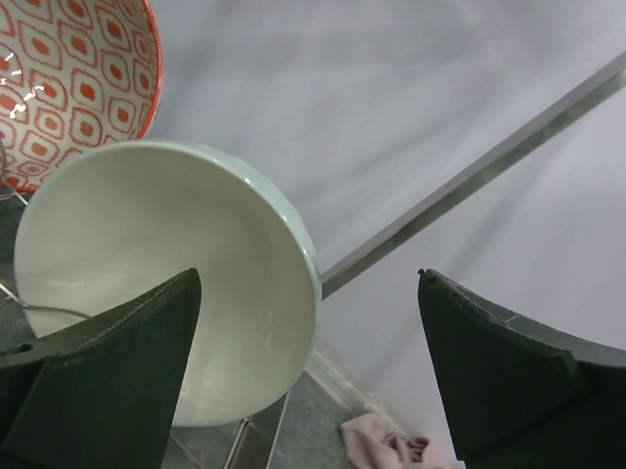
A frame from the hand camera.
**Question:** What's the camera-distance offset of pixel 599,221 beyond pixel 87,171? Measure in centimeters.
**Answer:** 17.5 cm

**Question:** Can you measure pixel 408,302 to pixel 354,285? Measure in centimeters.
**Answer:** 5.1 cm

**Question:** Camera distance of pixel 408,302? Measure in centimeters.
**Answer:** 34.1 cm

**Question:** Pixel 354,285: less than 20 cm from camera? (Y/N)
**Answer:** N

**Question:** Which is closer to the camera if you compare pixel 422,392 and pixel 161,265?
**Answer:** Pixel 161,265

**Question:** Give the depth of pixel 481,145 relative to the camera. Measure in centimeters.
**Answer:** 28.1 cm

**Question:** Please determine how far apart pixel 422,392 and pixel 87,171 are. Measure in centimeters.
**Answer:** 36.5 cm

